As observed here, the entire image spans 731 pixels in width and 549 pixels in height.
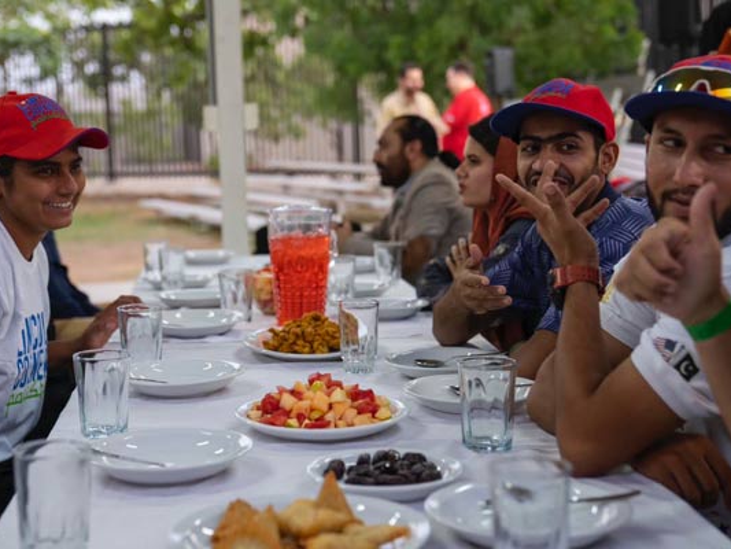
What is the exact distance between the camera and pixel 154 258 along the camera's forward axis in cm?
400

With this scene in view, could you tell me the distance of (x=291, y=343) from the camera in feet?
8.55

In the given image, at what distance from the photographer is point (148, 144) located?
16.7 meters

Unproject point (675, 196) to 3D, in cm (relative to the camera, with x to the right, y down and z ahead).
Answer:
(50, -13, 176)

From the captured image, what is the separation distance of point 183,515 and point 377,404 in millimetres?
535

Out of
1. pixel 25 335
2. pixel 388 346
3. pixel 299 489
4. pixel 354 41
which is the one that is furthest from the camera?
pixel 354 41

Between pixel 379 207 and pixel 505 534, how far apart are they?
32.6ft

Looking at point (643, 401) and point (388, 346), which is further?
point (388, 346)

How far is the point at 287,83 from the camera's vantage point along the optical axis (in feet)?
52.6

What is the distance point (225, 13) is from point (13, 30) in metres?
11.9

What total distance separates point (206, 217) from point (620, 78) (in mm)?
4738

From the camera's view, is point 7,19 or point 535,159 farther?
point 7,19

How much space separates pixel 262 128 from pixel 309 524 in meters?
15.4

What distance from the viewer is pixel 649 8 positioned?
12440mm

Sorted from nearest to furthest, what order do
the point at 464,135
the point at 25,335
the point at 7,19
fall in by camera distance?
the point at 25,335
the point at 464,135
the point at 7,19

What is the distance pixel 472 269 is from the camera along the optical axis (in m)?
2.75

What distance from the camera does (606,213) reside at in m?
2.54

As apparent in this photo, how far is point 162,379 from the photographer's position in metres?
2.28

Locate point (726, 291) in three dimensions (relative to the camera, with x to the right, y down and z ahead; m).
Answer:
(0.48, 0.02, 1.45)

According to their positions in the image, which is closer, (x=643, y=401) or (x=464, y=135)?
(x=643, y=401)

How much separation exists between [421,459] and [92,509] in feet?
1.59

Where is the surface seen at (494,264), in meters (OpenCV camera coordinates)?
(0.35, -0.03, 2.91)

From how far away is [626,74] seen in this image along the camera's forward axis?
39.3 ft
